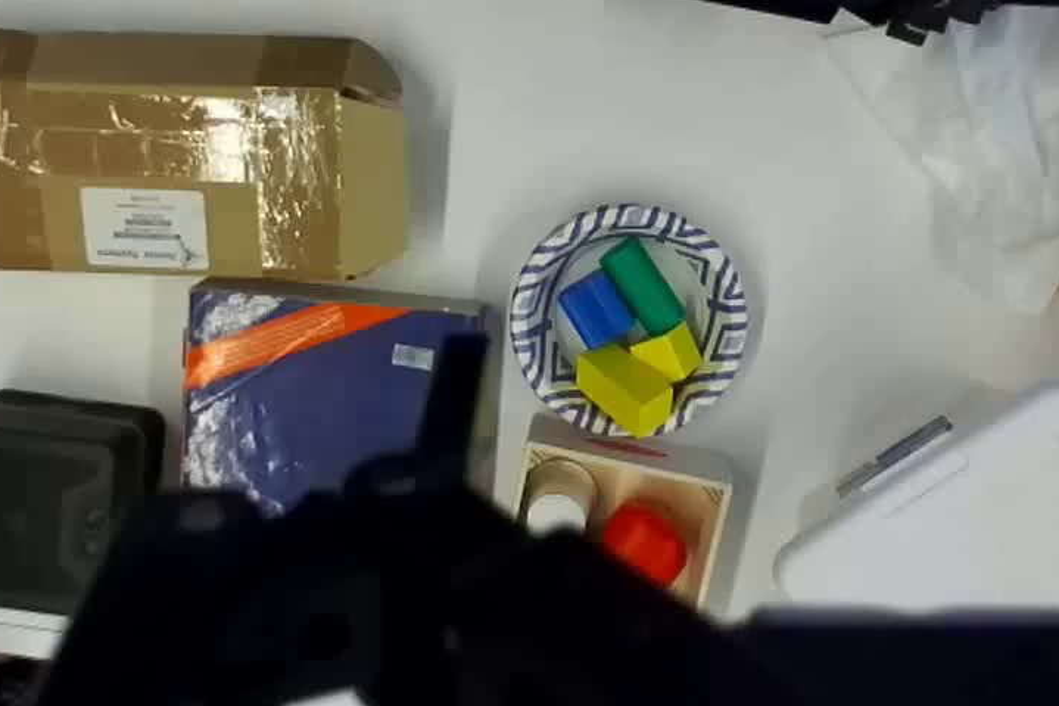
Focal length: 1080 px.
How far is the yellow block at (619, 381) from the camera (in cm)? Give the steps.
Actual size ≈ 6.6 cm
Opposite edges: (585, 352), (665, 420)
Size in the image = √((665 - 585)² + (420 - 352)²) = 105 px
Distance = focal length · actual size / size in the image = 1080 · 6.6 / 105 = 67.9 cm
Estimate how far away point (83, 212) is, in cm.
65.2
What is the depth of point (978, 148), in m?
0.690
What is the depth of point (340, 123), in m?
0.619
